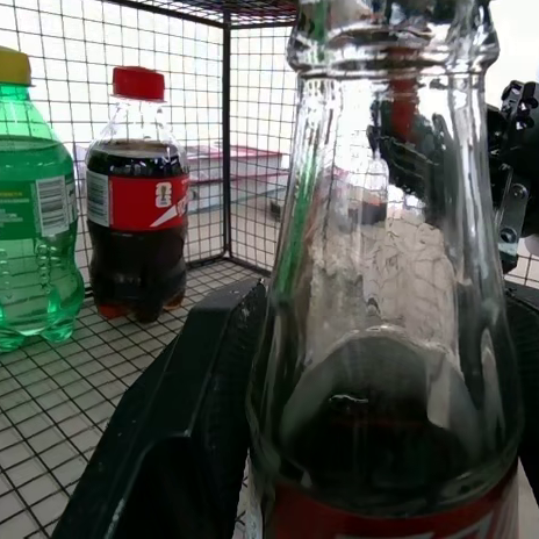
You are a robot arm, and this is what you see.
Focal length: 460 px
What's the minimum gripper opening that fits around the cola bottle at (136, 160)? 2.4 inches.
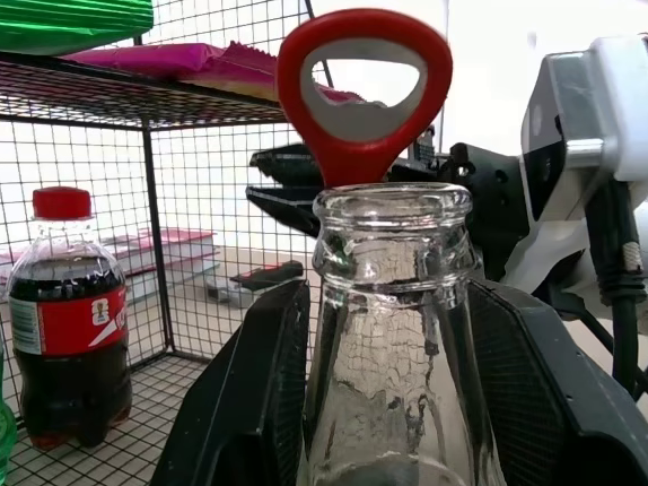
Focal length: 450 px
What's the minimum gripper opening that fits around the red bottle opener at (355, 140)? 1.3 inches.
